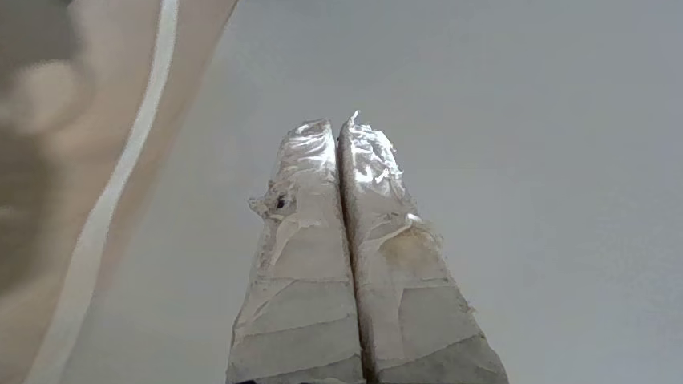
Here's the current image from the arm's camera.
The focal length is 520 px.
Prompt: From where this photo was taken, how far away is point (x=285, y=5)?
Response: 60.6 cm

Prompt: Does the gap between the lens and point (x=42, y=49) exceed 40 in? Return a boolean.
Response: False

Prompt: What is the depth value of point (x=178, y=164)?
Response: 63.6 cm

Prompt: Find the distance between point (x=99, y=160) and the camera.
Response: 60.7 cm

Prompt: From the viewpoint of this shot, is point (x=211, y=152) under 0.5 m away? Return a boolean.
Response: False

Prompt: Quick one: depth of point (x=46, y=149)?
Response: 54.6 cm

